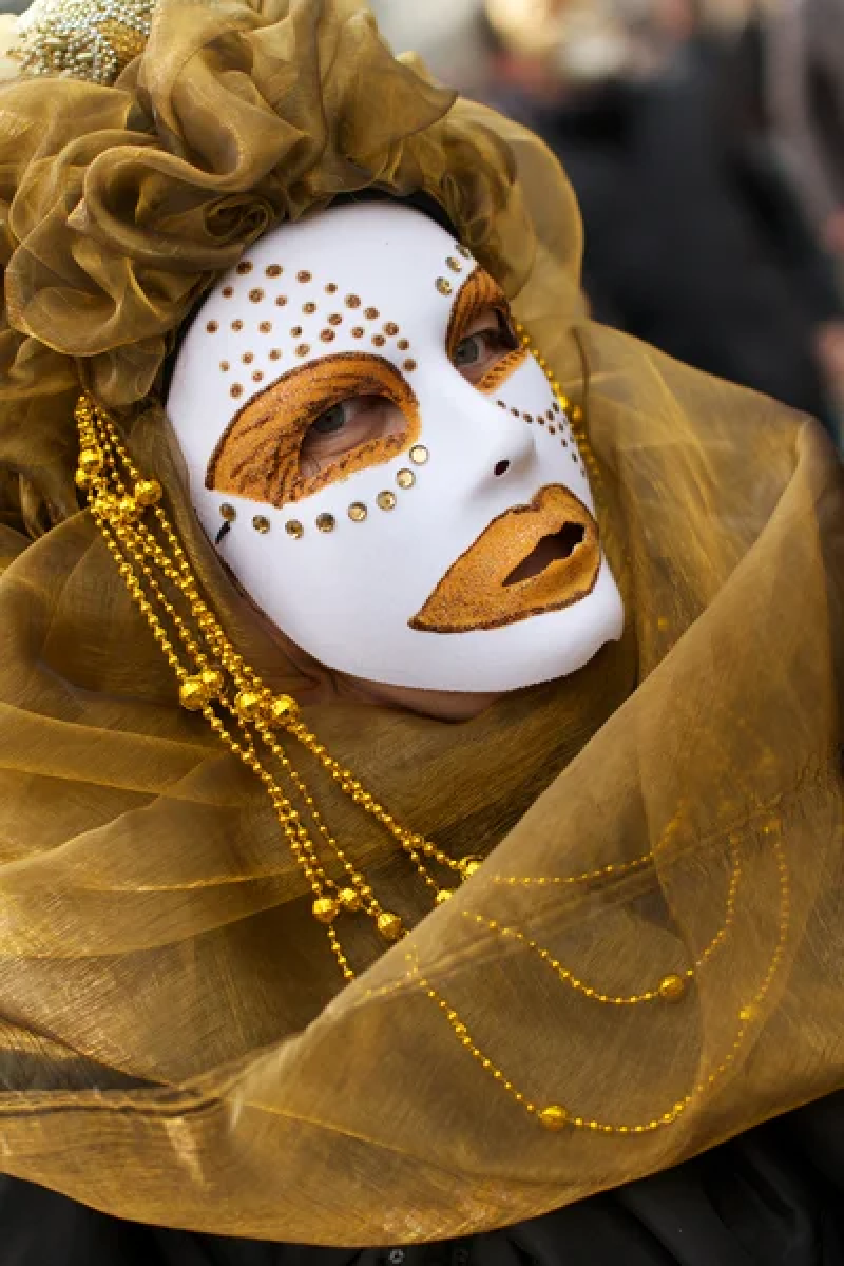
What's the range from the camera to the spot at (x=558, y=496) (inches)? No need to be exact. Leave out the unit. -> 39
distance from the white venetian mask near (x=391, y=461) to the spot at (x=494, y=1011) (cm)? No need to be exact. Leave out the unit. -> 22
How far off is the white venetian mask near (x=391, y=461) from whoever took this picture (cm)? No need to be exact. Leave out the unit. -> 96
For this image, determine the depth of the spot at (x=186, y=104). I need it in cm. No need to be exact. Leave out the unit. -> 95
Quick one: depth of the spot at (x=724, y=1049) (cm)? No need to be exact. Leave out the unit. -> 87
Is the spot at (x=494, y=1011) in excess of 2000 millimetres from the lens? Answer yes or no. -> no
